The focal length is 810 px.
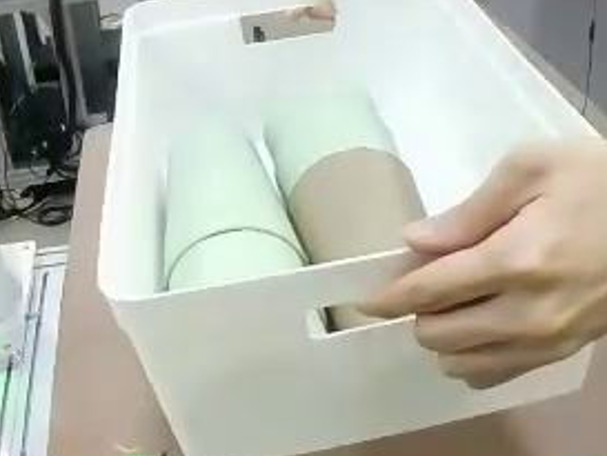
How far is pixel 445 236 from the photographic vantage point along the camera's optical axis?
0.348 meters

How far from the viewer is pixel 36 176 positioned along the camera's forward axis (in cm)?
245.8

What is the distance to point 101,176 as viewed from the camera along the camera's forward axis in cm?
98.8

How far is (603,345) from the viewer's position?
2.301 feet

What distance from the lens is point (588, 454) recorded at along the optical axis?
59.9 cm

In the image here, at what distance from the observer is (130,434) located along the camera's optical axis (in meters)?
0.645

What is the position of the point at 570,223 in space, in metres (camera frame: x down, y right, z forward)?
(-0.002, 0.110, 0.318)

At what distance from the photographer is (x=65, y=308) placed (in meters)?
0.783

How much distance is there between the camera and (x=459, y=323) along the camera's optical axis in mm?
336

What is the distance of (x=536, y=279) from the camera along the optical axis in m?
0.317
